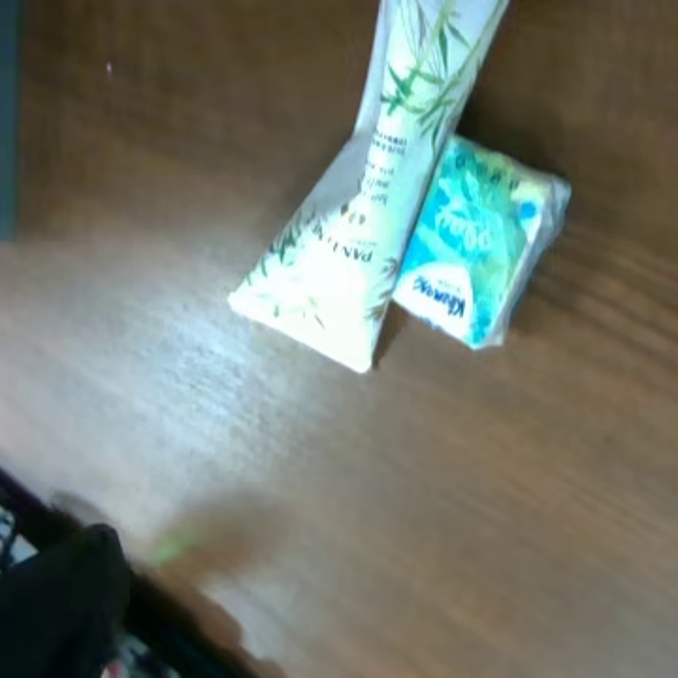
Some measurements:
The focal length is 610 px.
Prompt: If you average the pixel positions of the white tube and the teal tissue pack, is the result to the right or left of the teal tissue pack?
Response: left

Prompt: In the camera image, which one lacks the other on its left side: the teal tissue pack or the white tube?
Response: the white tube

